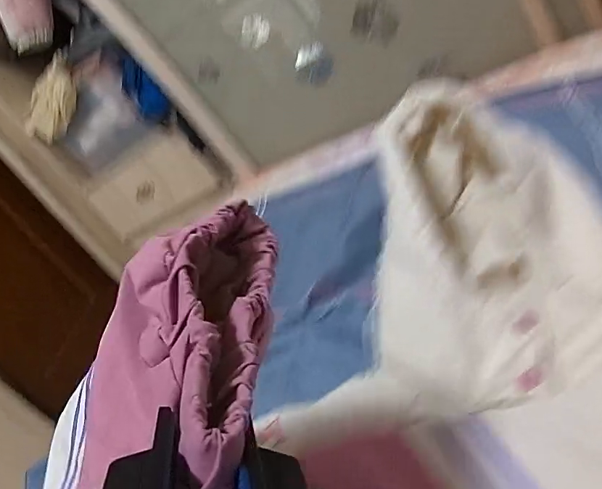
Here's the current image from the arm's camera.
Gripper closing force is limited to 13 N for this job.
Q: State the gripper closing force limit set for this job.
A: The gripper closing force limit is 13 N.
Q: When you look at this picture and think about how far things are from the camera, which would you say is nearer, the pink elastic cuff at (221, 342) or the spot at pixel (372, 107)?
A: the pink elastic cuff at (221, 342)
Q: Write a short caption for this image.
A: A gripper handling clothing over a bed in a cluttered room.
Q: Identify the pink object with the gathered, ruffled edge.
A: It is a piece of fabric, apparently a garment with an elasticated opening.
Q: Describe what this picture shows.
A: A gripper holds a pink garment by its gathered elastic edge above a bed with blue and pale fabric, where a cream-colored cloth item lies near a cabinet with an open shelf.
